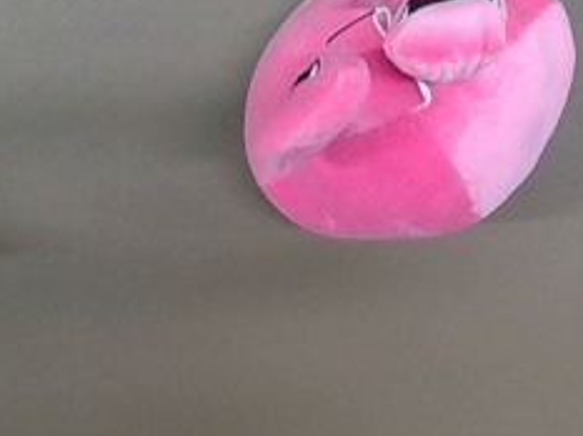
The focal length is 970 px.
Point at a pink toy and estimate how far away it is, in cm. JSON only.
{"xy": [409, 93], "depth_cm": 43.9}
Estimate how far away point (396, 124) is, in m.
0.451
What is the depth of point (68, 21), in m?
0.599
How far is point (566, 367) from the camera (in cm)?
63.8
